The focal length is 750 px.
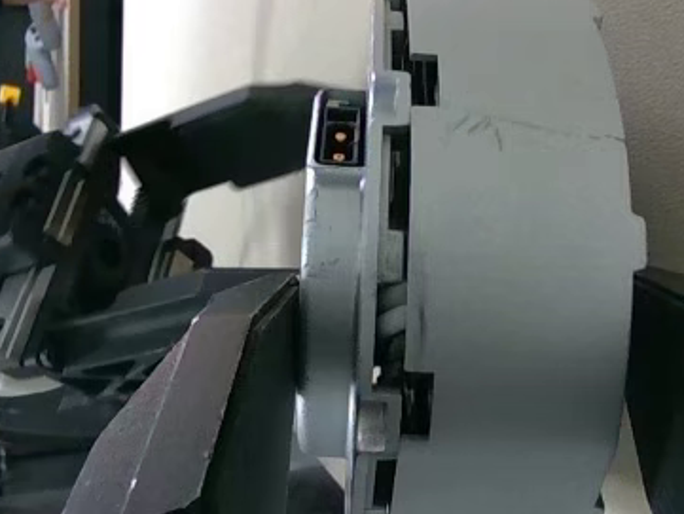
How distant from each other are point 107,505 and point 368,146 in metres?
0.046

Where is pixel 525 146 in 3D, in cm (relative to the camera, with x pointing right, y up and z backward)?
(2.2, 1.3, -8.7)

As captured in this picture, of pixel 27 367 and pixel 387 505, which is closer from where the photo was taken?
pixel 387 505

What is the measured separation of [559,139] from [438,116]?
0.015m

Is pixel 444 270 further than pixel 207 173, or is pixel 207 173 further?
pixel 207 173

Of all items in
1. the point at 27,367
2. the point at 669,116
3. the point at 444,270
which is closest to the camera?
the point at 444,270

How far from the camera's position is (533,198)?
0.085m

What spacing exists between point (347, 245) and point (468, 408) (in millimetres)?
24

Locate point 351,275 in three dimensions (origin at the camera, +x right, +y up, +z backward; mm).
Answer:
(1, -2, -92)

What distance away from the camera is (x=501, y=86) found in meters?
0.092

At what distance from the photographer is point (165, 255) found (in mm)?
191

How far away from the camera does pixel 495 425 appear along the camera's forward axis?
3.37 inches

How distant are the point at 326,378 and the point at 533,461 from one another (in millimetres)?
26

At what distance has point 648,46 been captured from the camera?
10.8 centimetres

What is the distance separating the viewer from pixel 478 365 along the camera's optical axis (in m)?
0.083

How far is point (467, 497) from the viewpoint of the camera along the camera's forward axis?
0.299 feet

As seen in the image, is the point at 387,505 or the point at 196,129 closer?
the point at 387,505

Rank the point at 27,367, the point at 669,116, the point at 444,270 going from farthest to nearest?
1. the point at 27,367
2. the point at 669,116
3. the point at 444,270

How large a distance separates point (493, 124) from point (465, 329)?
0.081 feet

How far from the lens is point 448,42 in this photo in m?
0.097

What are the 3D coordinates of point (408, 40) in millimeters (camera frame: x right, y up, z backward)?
(9, 29, -100)

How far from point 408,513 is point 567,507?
0.019 meters

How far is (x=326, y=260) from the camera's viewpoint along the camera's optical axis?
0.093 metres
